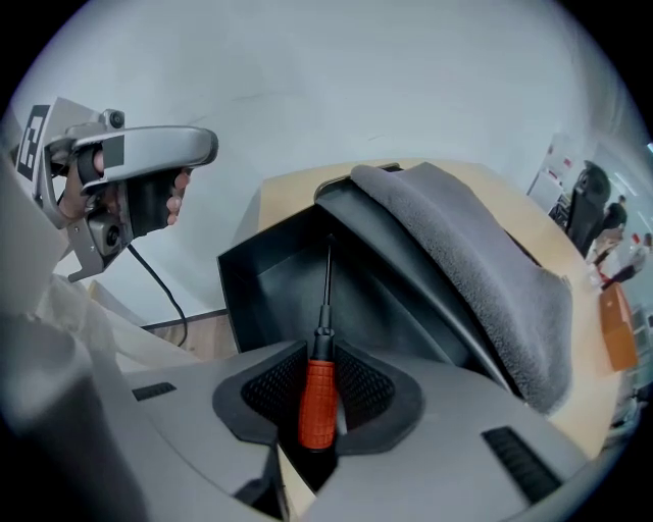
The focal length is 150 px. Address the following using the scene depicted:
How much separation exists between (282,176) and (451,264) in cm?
46.6

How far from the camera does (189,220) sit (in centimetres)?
41.7

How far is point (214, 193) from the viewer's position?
392 mm

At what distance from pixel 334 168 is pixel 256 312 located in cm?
43.0

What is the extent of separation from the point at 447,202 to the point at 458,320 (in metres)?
0.108

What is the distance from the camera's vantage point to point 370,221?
5.19 inches

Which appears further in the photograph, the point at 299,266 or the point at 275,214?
the point at 275,214

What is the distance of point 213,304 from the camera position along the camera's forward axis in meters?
0.786

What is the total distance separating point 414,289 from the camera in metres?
0.101

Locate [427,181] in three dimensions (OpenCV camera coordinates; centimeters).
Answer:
(11.1, -8.8, 14.0)

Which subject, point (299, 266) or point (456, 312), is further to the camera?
point (299, 266)

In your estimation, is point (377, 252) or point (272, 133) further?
point (272, 133)

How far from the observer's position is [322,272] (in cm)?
16.9

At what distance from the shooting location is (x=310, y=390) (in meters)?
0.089

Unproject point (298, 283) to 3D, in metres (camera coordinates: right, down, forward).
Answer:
(-0.030, 0.024, 0.165)

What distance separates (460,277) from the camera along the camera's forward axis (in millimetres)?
84

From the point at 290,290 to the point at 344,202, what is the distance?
0.353 ft
